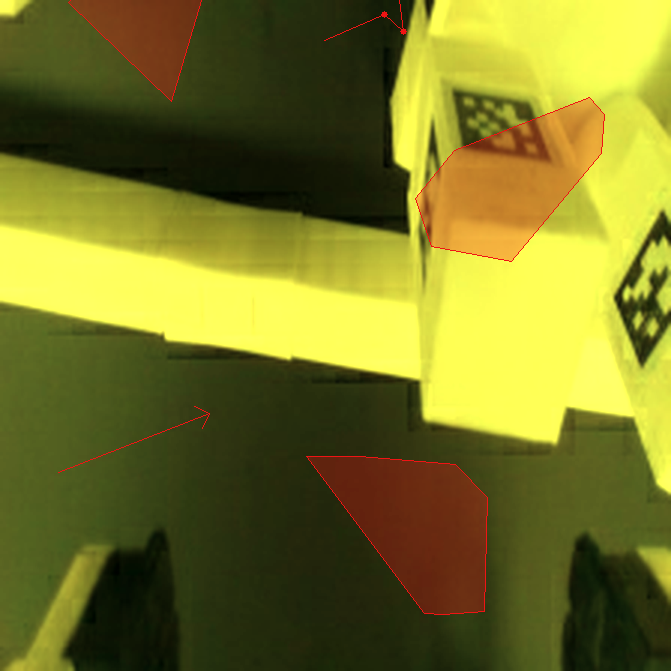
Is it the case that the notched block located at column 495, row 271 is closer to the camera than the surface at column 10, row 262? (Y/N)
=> Y
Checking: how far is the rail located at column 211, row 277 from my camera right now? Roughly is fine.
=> I'd say 0.18 metres.
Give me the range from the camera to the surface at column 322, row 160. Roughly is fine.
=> Roughly 0.19 metres.
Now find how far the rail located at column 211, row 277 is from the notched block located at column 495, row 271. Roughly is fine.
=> ~0.11 metres
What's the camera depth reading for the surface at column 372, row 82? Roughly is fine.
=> Approximately 0.18 metres.
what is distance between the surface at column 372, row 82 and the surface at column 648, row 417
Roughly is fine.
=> ~0.11 metres
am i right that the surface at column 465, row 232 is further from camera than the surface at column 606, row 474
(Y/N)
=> N
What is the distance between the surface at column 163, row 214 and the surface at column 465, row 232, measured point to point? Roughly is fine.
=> About 0.14 metres.
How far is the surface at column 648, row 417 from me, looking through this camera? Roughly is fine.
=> I'd say 0.12 metres.
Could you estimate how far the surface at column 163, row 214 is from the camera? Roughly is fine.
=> That's 0.19 metres.
